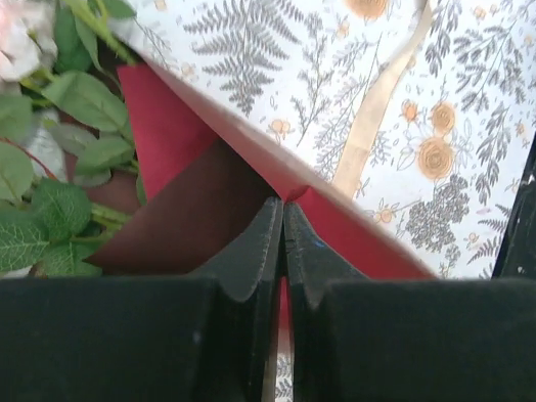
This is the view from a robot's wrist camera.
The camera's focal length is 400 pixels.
| the beige ribbon at pixel (363,131) from gripper fingertips (cm) | 24.0 |
